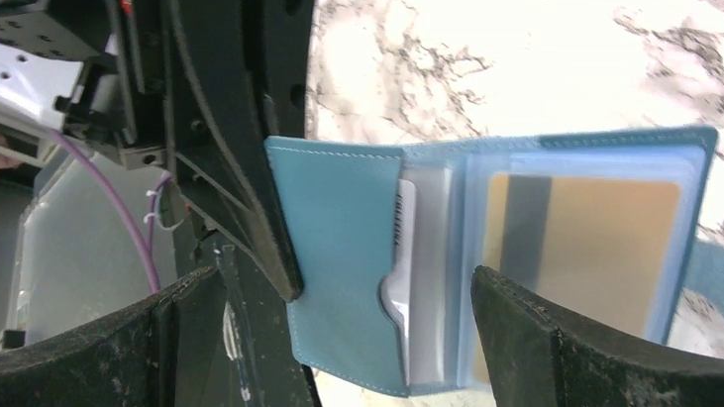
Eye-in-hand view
Give me the depth of the teal-blue leather-like folding card holder near (567,209).
Options: 13cm | 8cm | 3cm | 5cm
13cm
Give me the depth of the blue card holder near (391,352).
Options: 16cm | 11cm | 8cm
16cm
Compared with the jaws, is the blue card holder near (391,352) on the left or the right?
Options: left | right
right
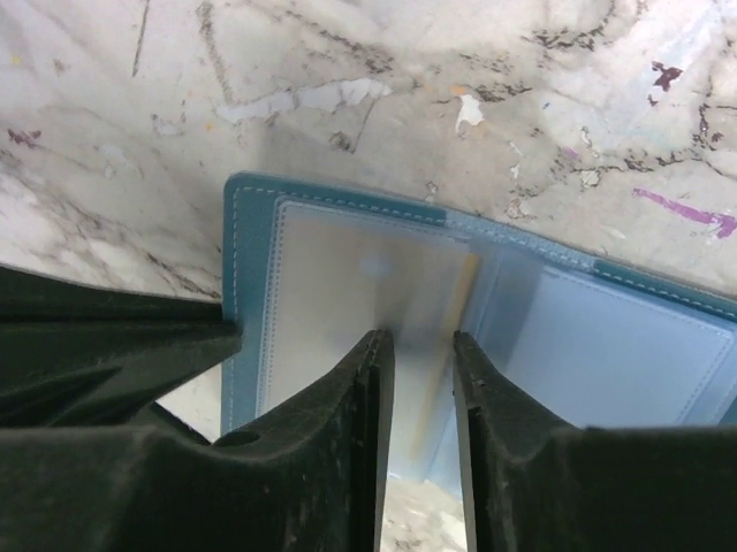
Give me the depth of the card holder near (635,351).
Options: 14cm | 8cm
14cm
Compared with the jaws, is the card holder on the left or the right?
Options: left | right
right
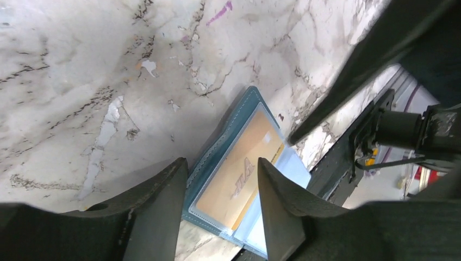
Give me the depth of the tan credit card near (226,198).
Options: 11cm | 18cm
18cm
